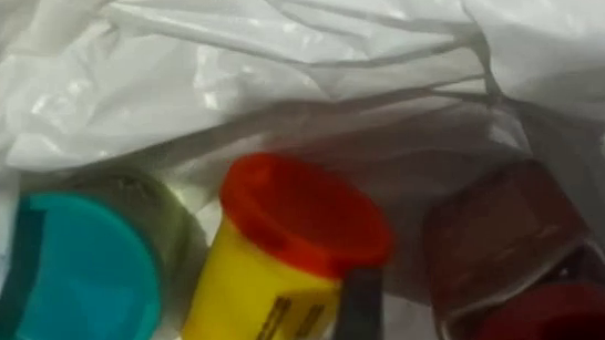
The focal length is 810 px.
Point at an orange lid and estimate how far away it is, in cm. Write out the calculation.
Location: (300, 213)
Edge pixels: (226, 177), (388, 258)
Span in the image = √((388 - 226)² + (258 - 177)²) = 181 px
Actual span ≈ 4.9 cm
Depth = focal length × actual span / span in the image = 810 × 4.9 / 181 = 21.9 cm
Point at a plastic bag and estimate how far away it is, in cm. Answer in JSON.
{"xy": [177, 16], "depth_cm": 17.7}
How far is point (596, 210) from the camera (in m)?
0.235
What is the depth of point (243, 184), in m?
0.219
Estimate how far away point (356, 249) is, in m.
0.219
